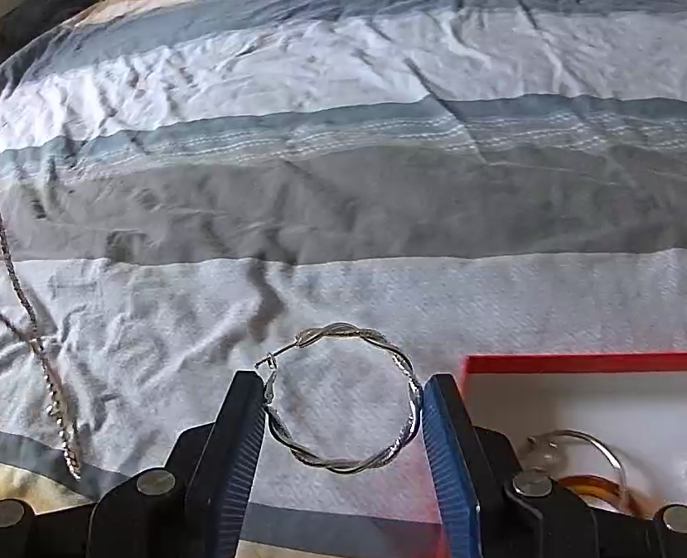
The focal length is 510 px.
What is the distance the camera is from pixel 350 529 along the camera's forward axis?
0.24m

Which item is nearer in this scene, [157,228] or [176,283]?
[176,283]

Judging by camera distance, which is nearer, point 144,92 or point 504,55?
point 504,55

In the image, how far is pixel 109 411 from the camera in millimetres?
316

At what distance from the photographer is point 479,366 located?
0.859ft

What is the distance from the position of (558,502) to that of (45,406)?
0.36 metres

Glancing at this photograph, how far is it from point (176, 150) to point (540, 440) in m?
0.48

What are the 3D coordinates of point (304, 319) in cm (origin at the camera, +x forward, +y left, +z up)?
(34.4, 2.6, -2.7)

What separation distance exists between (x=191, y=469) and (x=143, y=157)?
0.54m

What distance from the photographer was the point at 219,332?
350 mm

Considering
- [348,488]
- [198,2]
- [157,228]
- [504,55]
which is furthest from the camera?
[198,2]

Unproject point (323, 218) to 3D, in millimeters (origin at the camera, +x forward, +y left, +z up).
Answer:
(416, 16, 49)

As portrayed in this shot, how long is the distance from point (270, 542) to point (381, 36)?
2.233 feet

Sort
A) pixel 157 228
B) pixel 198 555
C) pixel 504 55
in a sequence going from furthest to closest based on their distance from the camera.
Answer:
1. pixel 504 55
2. pixel 157 228
3. pixel 198 555

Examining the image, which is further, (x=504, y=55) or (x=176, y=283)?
(x=504, y=55)

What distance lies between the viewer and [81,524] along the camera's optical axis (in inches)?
2.74

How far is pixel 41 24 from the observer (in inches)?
58.38

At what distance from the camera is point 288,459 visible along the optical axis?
10.89 inches

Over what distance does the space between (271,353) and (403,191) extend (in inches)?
7.22

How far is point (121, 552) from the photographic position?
0.06 metres

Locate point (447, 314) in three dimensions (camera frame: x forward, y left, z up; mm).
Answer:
(321, -66, -23)

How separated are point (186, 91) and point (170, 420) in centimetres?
53.3

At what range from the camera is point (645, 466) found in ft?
0.75
